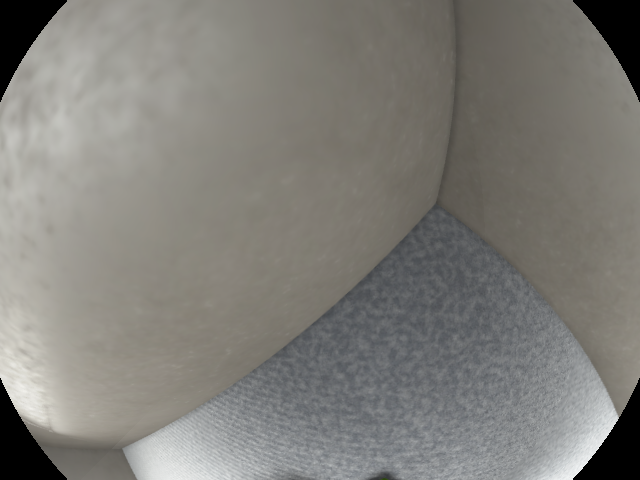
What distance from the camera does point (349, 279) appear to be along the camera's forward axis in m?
1.078

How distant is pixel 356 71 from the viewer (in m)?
0.337

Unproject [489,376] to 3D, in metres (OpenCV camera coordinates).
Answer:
(0.941, 0.758, 0.714)

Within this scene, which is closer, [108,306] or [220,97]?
[220,97]

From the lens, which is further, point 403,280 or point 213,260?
point 403,280

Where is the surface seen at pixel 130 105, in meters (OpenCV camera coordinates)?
(-0.255, -0.181, 0.156)

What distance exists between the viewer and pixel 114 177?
0.643ft

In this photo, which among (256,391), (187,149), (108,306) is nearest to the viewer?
(187,149)

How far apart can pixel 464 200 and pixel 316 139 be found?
1.054 m

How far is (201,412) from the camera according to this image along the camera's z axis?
1.059m

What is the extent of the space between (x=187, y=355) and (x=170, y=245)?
531 millimetres

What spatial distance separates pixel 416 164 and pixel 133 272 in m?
0.968

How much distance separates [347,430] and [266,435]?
0.539 metres

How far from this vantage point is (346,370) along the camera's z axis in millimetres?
1007

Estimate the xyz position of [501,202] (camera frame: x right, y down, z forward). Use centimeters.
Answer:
(91.7, -19.0, 77.0)

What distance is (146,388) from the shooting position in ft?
1.759

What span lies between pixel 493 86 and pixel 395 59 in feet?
1.513

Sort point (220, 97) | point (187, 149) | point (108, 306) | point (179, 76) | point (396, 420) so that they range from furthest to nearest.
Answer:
point (396, 420)
point (108, 306)
point (187, 149)
point (220, 97)
point (179, 76)

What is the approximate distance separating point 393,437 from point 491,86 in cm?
168.3

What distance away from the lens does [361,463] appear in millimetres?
690

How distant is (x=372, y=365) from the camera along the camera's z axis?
980mm

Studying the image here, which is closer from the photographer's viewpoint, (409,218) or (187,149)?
(187,149)

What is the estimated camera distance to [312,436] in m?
0.851
